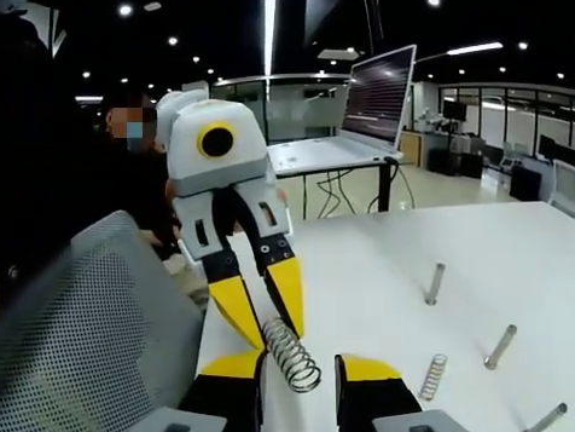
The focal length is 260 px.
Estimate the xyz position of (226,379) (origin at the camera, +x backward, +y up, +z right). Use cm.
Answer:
(-7.7, -5.9, -2.3)

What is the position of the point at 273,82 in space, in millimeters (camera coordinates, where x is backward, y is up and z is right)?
(-5791, 3339, -362)

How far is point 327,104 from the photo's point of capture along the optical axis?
584.6cm

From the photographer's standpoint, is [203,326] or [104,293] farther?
[203,326]

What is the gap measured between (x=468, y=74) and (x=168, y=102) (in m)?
6.910

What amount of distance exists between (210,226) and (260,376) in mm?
116

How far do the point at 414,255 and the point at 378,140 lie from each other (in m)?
0.271

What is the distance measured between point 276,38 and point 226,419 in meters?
5.651

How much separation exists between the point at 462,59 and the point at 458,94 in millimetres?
1066

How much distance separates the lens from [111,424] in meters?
0.111

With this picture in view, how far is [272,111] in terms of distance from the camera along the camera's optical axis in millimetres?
6051

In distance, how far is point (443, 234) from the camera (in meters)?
0.465

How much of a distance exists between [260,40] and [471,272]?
5548mm

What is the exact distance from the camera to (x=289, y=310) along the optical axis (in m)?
0.138

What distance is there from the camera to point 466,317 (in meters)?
0.249

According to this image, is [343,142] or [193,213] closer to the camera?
[193,213]

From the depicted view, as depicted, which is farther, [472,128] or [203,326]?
[472,128]

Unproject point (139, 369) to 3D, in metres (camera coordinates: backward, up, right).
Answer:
(-0.176, -0.137, -0.140)

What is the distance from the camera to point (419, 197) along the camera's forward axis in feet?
10.197

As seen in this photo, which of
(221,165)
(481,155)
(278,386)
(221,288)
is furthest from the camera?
(481,155)

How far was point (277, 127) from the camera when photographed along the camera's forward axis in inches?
242.34

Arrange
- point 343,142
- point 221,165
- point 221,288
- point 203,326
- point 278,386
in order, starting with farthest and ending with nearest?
point 343,142 → point 203,326 → point 278,386 → point 221,165 → point 221,288

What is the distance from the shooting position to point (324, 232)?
50.8 cm
